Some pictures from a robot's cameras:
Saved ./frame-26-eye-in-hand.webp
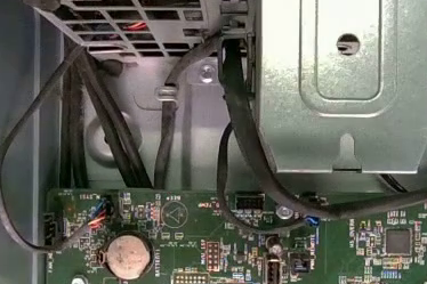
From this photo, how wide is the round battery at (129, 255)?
2.2 centimetres

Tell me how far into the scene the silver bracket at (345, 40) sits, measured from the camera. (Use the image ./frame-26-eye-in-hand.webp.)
12.5 centimetres

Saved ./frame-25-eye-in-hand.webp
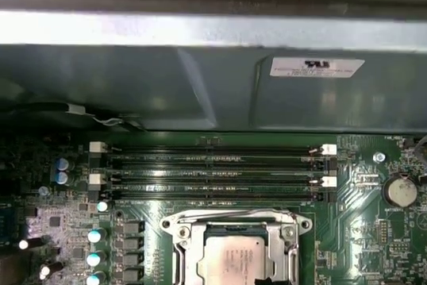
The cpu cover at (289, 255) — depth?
20.7 centimetres

